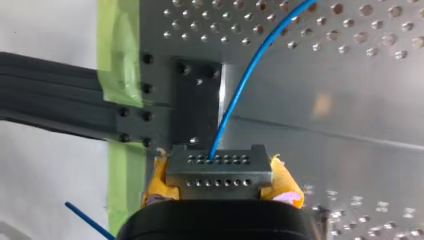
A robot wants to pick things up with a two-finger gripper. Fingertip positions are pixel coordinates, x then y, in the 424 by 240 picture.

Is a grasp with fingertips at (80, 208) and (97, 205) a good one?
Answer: No

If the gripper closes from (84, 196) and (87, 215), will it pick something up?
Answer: Yes

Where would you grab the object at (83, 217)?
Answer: [[84, 195], [88, 216]]

